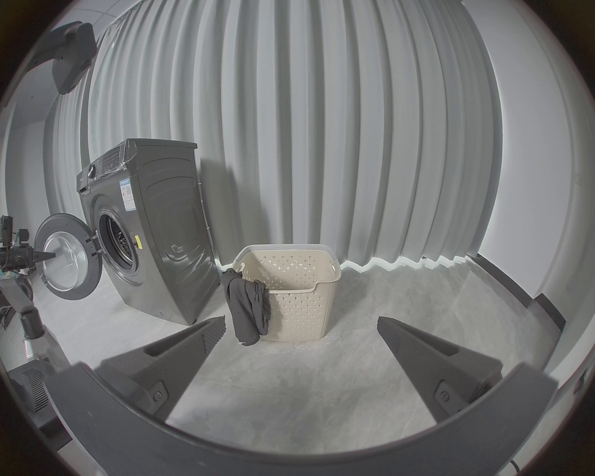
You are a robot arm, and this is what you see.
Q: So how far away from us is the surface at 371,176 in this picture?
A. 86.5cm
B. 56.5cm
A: A.
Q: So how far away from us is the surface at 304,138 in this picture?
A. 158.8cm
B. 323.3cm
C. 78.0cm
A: C.
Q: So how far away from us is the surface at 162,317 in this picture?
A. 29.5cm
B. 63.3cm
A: B.
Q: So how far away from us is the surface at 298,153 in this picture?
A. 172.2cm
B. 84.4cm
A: B.
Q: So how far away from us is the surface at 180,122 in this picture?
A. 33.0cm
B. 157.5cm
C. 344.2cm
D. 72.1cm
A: D.
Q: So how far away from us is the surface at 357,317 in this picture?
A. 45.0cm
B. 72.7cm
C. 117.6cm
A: B.
